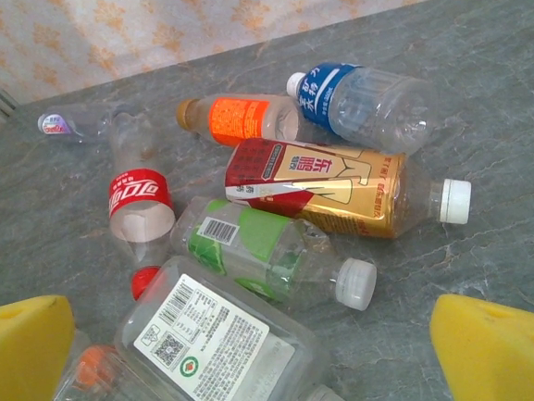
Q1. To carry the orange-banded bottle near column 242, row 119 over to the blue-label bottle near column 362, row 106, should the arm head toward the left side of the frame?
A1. no

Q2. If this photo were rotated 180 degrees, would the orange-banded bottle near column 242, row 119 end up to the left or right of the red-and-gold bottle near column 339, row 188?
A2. right

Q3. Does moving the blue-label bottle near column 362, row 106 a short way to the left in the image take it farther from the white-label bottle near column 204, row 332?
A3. no

